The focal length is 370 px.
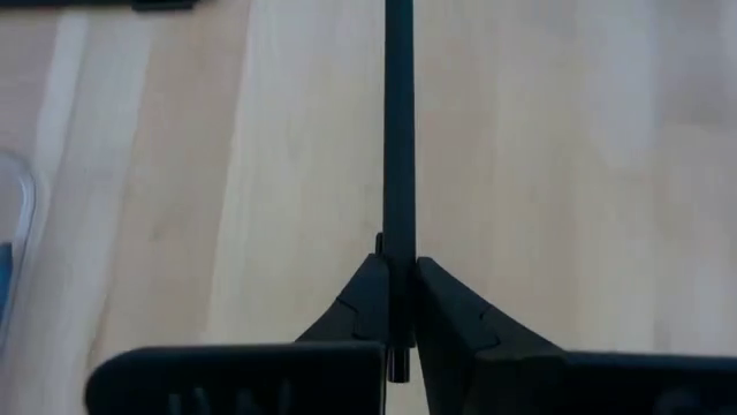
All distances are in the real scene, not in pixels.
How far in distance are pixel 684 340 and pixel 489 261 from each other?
0.382 ft

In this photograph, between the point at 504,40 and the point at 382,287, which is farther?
the point at 504,40

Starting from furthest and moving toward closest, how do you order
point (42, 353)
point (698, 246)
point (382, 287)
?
point (698, 246) > point (42, 353) > point (382, 287)

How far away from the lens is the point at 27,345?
6.73 inches

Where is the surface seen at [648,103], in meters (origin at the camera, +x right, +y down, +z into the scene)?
(0.163, -0.064, 0.217)

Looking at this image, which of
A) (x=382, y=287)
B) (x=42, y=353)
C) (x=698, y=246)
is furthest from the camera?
(x=698, y=246)

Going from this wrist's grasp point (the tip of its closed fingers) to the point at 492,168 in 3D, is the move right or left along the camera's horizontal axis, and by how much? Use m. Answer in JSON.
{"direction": "right", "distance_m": 0.055}

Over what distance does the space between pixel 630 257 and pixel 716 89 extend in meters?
0.120

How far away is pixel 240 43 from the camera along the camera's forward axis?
0.199m

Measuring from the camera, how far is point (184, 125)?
19.1cm

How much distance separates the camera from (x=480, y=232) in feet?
0.648

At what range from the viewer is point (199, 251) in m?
0.183

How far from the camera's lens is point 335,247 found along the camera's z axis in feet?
0.622

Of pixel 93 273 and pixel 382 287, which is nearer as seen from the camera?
pixel 382 287

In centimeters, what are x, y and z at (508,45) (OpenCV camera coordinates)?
(7.9, -9.5, 21.4)

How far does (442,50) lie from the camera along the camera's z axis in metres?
0.210

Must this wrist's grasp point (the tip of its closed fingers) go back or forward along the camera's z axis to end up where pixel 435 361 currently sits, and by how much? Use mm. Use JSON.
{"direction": "back", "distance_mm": 32}

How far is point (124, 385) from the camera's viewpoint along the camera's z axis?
1.40 inches

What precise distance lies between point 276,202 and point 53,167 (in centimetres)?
11.1

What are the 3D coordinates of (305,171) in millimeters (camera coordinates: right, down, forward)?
(-34, -21, 193)

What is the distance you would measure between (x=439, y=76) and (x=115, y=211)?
182 millimetres

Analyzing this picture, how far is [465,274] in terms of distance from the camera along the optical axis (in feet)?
0.636

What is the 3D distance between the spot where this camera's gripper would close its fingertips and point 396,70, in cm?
6.1

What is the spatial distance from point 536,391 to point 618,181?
0.698ft

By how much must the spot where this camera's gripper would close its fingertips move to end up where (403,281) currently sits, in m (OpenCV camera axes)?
(-0.003, -0.002, -0.022)

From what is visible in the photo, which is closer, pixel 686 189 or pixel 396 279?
pixel 396 279

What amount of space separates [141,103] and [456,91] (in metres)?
0.167
